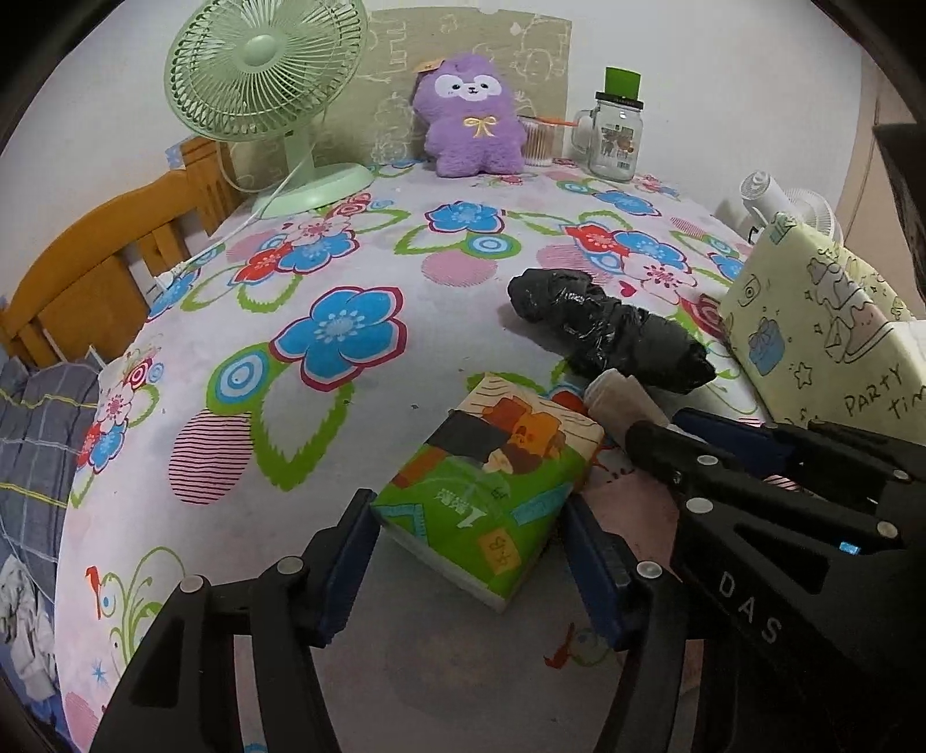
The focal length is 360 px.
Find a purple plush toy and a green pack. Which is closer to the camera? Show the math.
Purple plush toy: pixel (464, 103), depth ≈ 33.5 cm
Green pack: pixel (477, 500), depth ≈ 10.5 cm
Depths: 10.5 < 33.5
Closer: green pack
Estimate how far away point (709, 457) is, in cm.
9.1
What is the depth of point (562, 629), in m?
0.103
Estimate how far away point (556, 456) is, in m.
0.114
